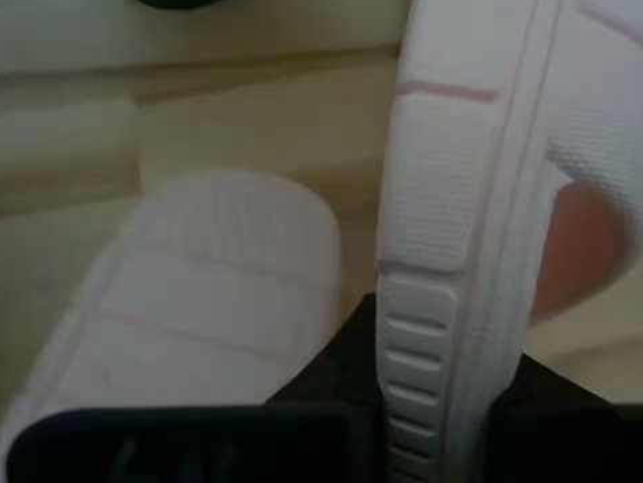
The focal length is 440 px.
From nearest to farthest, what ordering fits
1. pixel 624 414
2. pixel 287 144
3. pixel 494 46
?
pixel 624 414 < pixel 494 46 < pixel 287 144

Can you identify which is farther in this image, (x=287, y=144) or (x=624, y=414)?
(x=287, y=144)

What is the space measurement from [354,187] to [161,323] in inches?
3.73

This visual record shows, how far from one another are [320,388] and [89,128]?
0.192 metres

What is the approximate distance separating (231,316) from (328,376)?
9.5 centimetres

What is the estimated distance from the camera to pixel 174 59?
211mm

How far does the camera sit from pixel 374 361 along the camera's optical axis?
0.229 feet

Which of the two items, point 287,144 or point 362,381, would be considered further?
point 287,144

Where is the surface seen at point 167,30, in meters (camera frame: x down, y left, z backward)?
(-0.099, 0.071, -0.214)

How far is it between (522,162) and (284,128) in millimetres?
154

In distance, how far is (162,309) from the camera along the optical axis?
157 millimetres

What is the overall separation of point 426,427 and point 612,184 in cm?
4.7

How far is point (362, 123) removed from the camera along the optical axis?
20.0cm

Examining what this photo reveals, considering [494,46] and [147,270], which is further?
[147,270]

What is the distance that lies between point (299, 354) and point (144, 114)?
0.431ft

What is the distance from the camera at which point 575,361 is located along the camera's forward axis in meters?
0.175

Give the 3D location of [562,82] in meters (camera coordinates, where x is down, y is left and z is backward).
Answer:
(-0.022, -0.034, -0.058)

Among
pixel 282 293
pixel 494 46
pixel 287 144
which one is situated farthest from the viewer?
pixel 287 144

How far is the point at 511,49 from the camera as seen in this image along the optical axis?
0.196 feet

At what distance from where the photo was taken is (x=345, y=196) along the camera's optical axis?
0.194 meters

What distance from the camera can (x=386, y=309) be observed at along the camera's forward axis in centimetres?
6.9

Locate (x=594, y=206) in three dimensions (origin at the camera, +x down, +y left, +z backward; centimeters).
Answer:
(-0.6, -4.3, -6.5)

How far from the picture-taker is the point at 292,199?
0.164 metres
